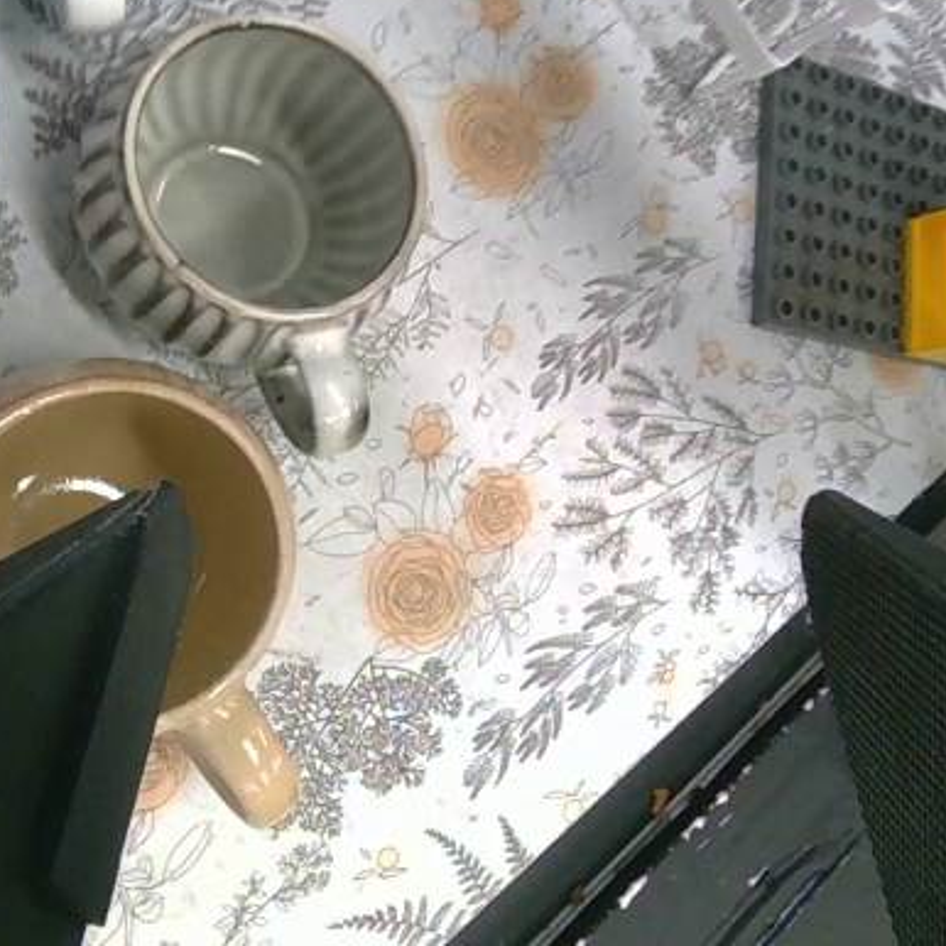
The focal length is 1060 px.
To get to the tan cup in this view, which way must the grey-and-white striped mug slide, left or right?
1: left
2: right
1: left
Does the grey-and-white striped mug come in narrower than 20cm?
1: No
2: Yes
2: Yes
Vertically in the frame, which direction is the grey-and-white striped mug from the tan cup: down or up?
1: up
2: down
1: up
